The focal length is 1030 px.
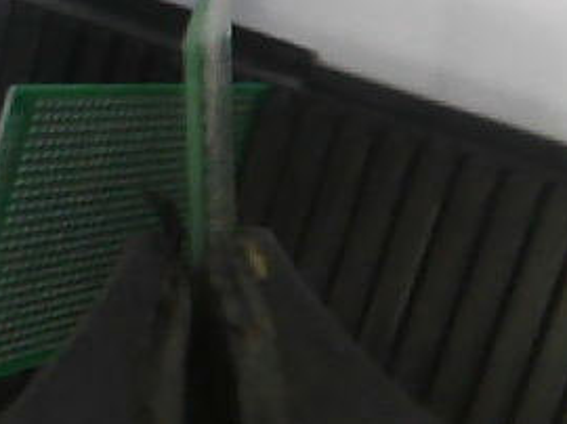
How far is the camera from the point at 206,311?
11.6cm

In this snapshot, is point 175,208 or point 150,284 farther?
point 175,208

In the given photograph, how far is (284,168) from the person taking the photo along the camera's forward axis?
0.798 ft

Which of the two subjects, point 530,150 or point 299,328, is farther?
point 530,150

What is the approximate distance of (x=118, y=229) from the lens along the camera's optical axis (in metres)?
0.22

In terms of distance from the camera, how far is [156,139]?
21.6 centimetres

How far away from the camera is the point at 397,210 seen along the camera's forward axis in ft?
0.78

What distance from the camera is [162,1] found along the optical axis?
27.8 centimetres

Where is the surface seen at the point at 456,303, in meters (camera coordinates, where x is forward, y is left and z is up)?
(0.241, -0.038, -0.020)

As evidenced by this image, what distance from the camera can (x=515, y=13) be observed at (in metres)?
0.26

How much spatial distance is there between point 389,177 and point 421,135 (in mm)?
13

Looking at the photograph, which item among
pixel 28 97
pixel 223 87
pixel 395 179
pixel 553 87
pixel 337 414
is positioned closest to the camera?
pixel 337 414

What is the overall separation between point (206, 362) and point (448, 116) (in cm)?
15.4

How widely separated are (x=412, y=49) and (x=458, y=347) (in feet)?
0.25

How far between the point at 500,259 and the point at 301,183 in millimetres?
47

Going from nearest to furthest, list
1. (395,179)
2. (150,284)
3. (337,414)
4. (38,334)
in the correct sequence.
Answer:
(337,414)
(150,284)
(38,334)
(395,179)

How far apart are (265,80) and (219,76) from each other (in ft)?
0.36

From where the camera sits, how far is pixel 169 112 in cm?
21.6

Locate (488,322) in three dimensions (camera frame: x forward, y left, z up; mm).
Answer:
(240, -45, -24)

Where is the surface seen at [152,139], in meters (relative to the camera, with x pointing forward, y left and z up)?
(0.215, 0.028, 0.015)

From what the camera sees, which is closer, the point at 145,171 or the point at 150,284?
the point at 150,284

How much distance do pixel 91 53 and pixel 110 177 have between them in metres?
0.05

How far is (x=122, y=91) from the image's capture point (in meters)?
0.20
